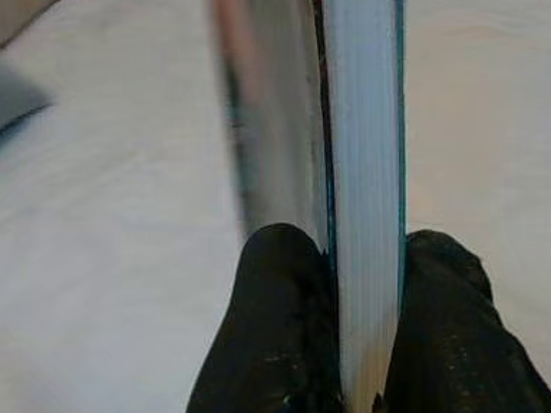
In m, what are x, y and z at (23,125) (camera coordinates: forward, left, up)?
(0.596, 0.252, 0.081)

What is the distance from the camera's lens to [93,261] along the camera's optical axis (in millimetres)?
411

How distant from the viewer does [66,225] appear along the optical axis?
0.448m

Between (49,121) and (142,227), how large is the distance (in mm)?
235

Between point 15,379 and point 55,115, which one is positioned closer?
point 15,379

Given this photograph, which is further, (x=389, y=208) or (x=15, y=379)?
(x=15, y=379)

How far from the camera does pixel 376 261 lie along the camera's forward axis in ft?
0.236

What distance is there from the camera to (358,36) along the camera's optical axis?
0.068 m

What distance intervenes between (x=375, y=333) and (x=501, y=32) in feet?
2.043

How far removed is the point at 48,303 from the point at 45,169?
170 millimetres

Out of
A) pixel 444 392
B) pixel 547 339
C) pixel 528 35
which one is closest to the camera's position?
pixel 444 392

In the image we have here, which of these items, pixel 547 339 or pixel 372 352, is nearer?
pixel 372 352

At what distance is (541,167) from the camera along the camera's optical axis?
421mm

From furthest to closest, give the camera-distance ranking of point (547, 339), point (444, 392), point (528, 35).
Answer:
point (528, 35) → point (547, 339) → point (444, 392)

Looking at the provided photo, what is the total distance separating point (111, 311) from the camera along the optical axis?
375 mm

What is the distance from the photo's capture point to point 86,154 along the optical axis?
1.735 feet

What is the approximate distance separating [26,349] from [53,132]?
271mm

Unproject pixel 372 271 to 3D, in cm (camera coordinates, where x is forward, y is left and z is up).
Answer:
(7.2, -1.2, -0.8)

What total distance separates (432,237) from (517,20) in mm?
635

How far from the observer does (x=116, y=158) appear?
1.691 ft

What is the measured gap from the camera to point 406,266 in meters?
0.078

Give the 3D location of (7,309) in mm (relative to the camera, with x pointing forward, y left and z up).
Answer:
(390, 175, -67)

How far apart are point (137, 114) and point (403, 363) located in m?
0.544
